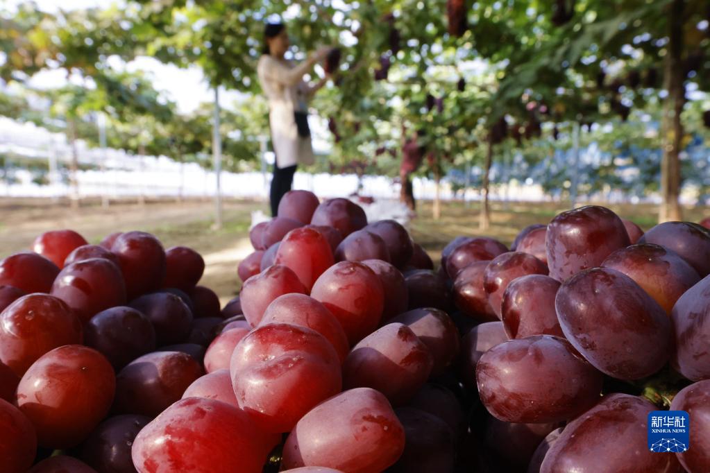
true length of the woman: 4.9 ft
